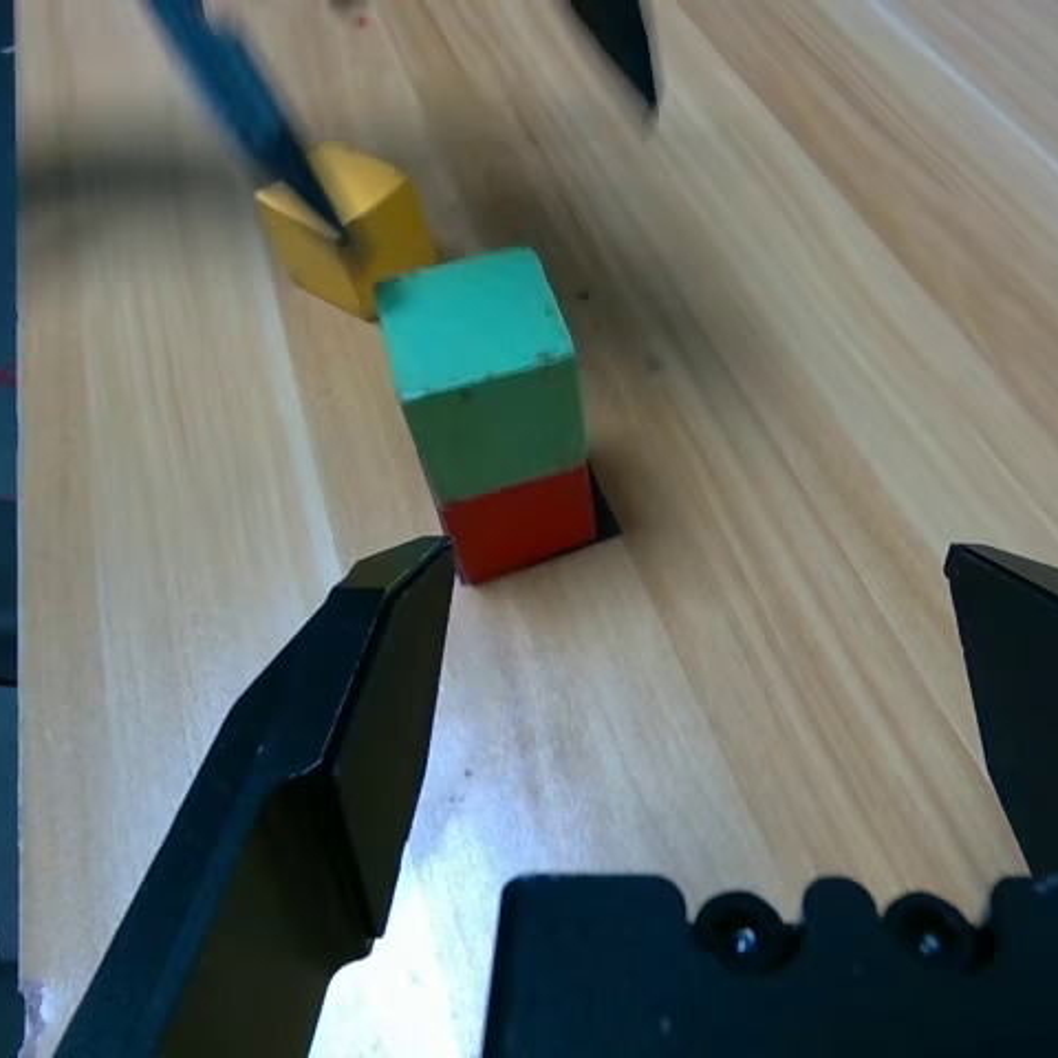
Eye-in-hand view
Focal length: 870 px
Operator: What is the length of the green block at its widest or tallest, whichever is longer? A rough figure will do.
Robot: Approximately 56 mm.
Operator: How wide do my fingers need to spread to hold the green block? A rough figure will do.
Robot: Approximately 39 mm.
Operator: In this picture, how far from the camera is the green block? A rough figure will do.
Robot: Approximately 200 mm.
